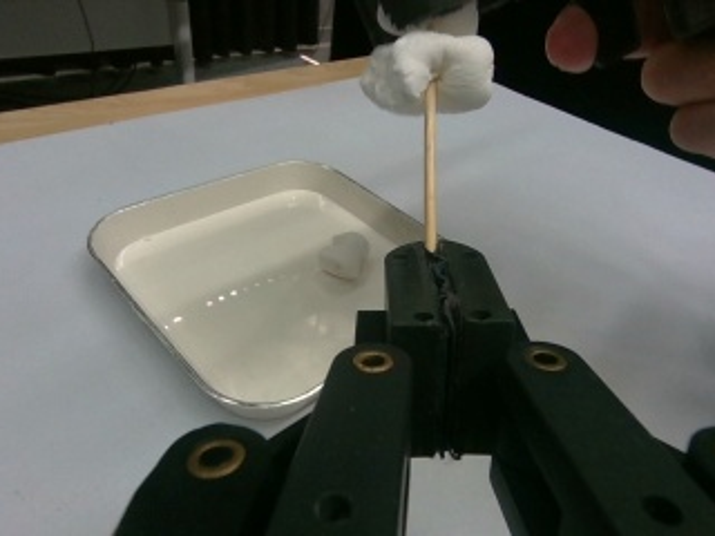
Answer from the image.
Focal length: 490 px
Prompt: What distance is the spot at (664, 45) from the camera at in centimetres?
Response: 14.9 centimetres

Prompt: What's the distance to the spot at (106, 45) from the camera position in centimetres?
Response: 155.5 centimetres

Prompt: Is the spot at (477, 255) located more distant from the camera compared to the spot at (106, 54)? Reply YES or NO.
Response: NO

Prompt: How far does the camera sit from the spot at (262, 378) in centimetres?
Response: 20.4 centimetres

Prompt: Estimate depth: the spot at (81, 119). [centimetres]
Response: 40.7 centimetres

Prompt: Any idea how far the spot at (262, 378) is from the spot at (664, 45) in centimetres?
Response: 18.9 centimetres

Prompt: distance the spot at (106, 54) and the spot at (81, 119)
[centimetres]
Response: 172.6 centimetres

